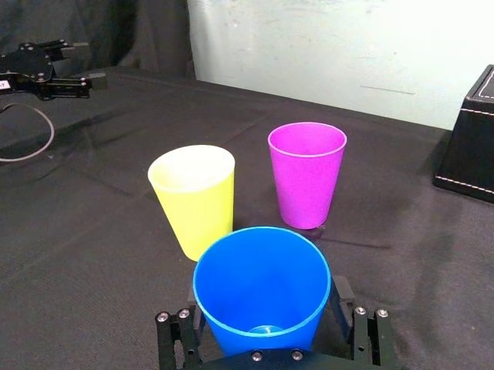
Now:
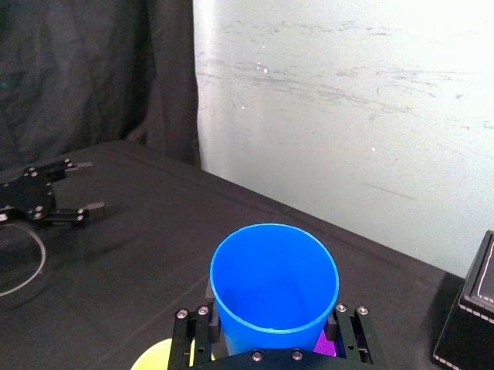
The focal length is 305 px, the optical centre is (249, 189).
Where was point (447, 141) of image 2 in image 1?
[447, 22]
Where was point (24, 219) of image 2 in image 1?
[26, 88]
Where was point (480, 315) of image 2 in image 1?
[481, 112]
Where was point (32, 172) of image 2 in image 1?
[28, 47]
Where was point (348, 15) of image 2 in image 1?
out of view
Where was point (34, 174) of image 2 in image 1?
[30, 48]
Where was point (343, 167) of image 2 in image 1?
[341, 72]
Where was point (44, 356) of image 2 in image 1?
[66, 208]
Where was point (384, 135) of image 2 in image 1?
[382, 28]
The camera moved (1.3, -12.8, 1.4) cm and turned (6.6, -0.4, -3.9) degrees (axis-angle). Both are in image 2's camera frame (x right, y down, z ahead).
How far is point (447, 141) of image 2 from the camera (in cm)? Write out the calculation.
In image 1: (447, 22)
Lens distortion: small
Corrected for the turn = (447, 22) rotated by (-6.6, 0.4, 3.9) degrees = (449, 77)
Parallax in y = 77 - 141 = -64 px
Pixels from centre = 77 - 189 = -112 px
Depth = (focal length * move down - pixels from centre * move ahead) / parallax = (305 * (-12.8) - (-112) * 1.4) / (-64) = (-3904 - (-156.8)) / (-64) = -3747.2 / (-64) = 58.5 cm
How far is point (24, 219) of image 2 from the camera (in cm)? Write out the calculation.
In image 1: (26, 88)
Lens distortion: small
Corrected for the turn = (26, 88) rotated by (-6.6, 0.4, 3.9) degrees = (42, 112)
Parallax in y = 112 - 219 = -107 px
Pixels from centre = 112 - 189 = -77 px
Depth = (focal length * move down - pixels from centre * move ahead) / parallax = (305 * (-12.8) - (-77) * 1.4) / (-107) = (-3904 - (-107.8)) / (-107) = -3796.2 / (-107) = 35.5 cm
